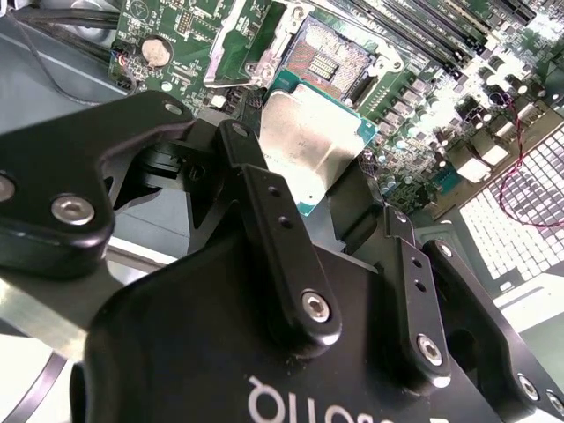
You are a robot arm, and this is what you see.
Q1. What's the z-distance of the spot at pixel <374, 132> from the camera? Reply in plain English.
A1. Maybe 15.7 cm.

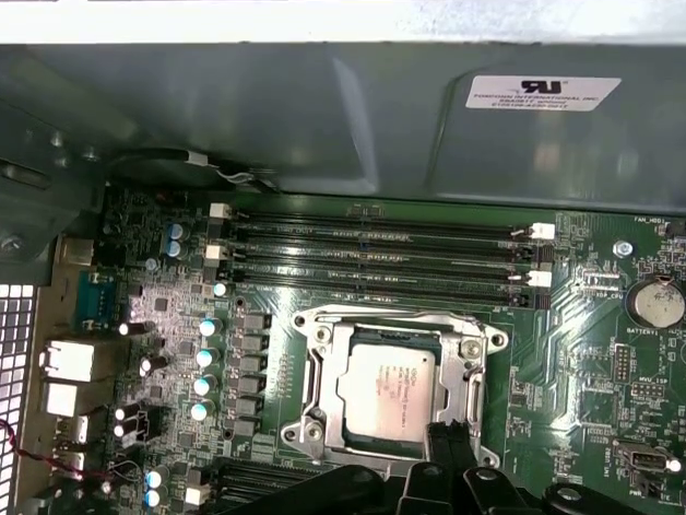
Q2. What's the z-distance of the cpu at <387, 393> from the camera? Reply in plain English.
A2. Maybe 19.5 cm.

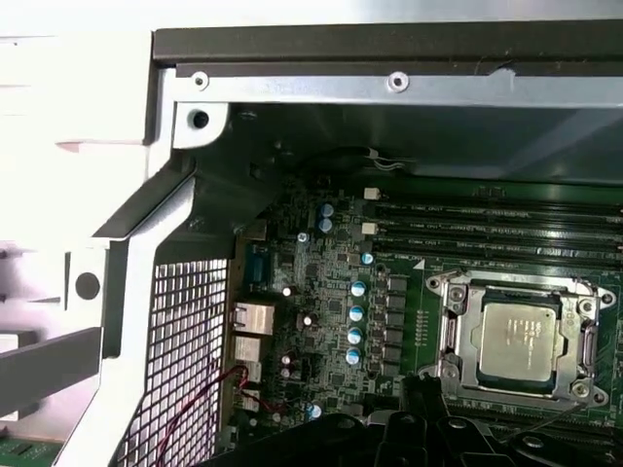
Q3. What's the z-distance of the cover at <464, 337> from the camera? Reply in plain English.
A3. Maybe 21.7 cm.

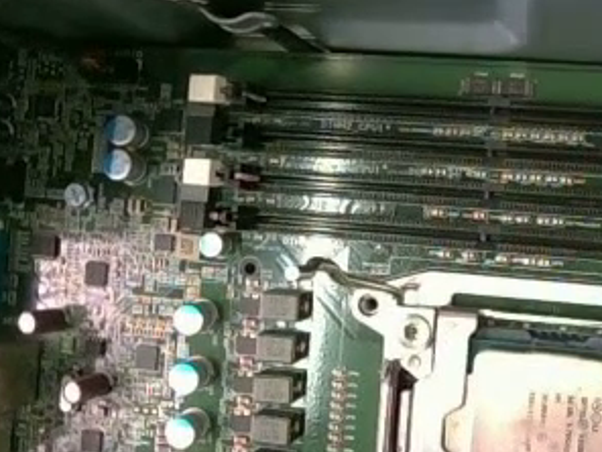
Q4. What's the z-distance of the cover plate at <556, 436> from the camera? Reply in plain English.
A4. Maybe 17.8 cm.

